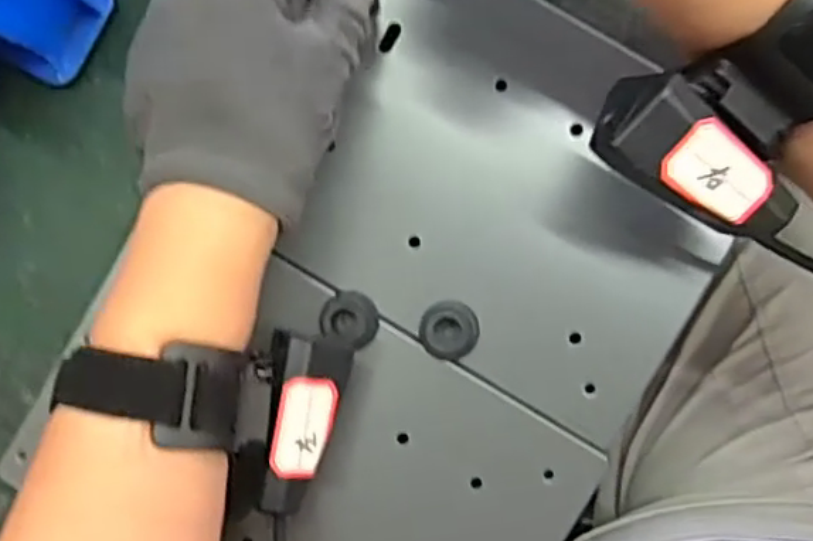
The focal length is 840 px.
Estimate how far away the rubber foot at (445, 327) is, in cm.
35.3
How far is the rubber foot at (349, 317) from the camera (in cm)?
35.5
